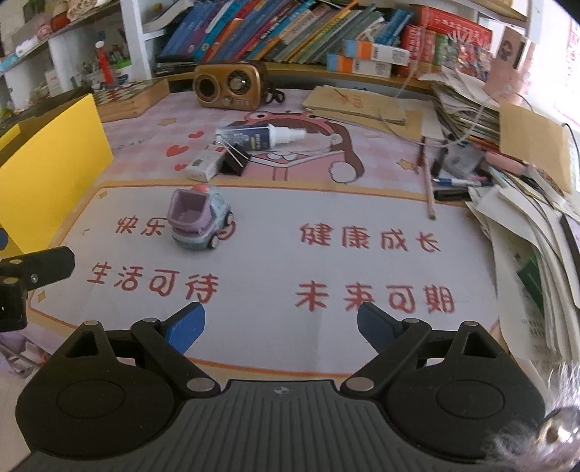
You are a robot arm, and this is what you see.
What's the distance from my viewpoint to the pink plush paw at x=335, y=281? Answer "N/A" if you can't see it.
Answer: N/A
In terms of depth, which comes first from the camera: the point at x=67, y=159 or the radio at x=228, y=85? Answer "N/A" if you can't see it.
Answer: the point at x=67, y=159
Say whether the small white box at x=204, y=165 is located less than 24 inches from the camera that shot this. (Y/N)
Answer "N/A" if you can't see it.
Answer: Y
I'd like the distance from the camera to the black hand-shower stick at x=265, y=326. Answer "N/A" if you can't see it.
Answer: N/A
